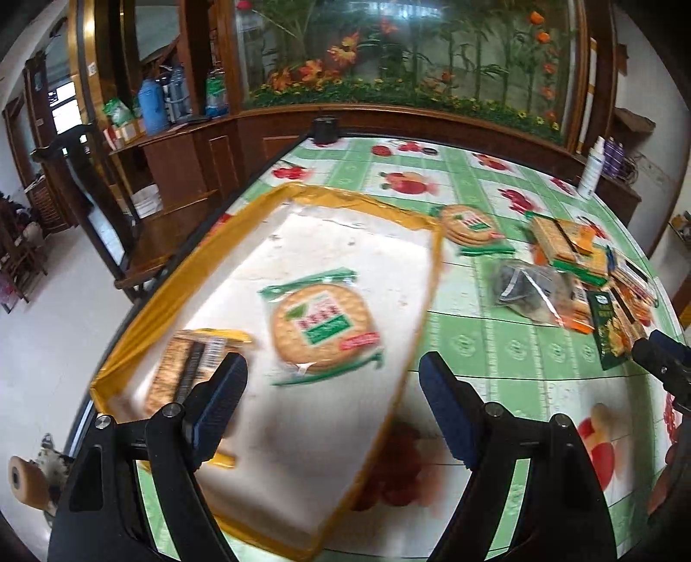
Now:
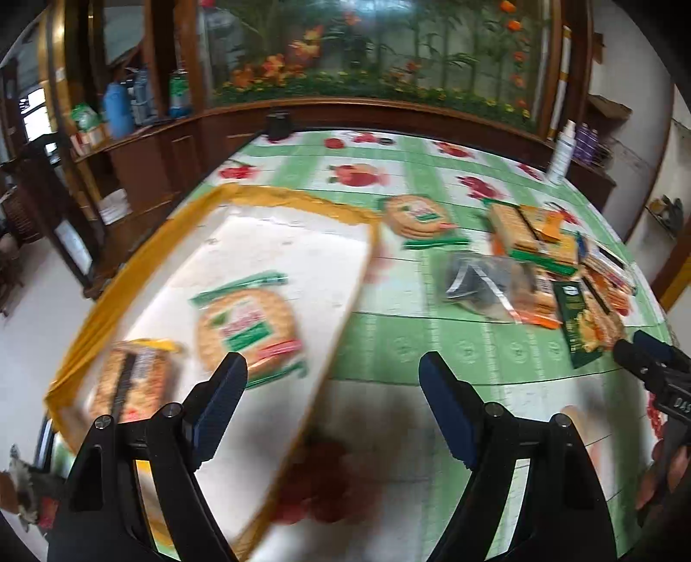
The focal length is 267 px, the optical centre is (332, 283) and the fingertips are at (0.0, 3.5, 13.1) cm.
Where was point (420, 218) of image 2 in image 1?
[473, 227]
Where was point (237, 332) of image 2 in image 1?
[316, 324]
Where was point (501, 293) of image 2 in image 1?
[546, 298]
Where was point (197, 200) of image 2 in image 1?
[258, 197]
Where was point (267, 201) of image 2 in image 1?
[331, 202]
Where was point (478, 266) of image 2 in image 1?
[527, 273]
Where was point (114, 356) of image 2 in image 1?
[175, 345]
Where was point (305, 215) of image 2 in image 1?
[367, 218]
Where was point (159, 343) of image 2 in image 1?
[228, 333]
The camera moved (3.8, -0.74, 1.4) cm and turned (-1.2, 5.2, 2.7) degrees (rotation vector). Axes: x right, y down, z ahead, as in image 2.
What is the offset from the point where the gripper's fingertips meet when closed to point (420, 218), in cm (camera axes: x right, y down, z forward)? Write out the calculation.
Same point in image 1: (473, 227)
Lens distortion: too large to triangulate
Estimated depth: about 26.8 cm
Right of the camera: about 9.5 cm
Down from the camera: about -7.0 cm
Offset = (right, down, depth) - fingertips = (9.5, -7.0, 26.8) - (0.0, 3.5, 13.1) = (9.5, -10.5, 13.7) cm
Would the fingertips close on that exact spot? no
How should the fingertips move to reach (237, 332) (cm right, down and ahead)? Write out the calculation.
Same point in image 1: (316, 324)
Lens distortion: too large to triangulate
Estimated depth: about 17.3 cm
Right of the camera: about -6.5 cm
Down from the camera: about 3.3 cm
Offset = (right, down, depth) - fingertips = (-6.5, 3.3, 17.3) - (0.0, 3.5, 13.1) = (-6.5, -0.2, 4.2) cm
Would the fingertips close on that exact spot? no
